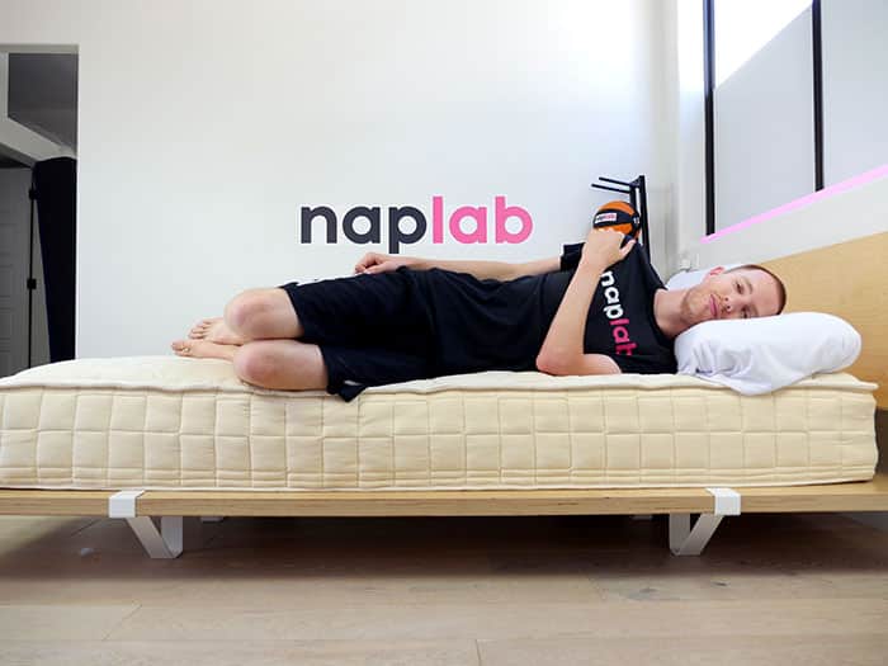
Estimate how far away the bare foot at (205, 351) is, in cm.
186.0
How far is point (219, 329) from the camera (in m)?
1.79
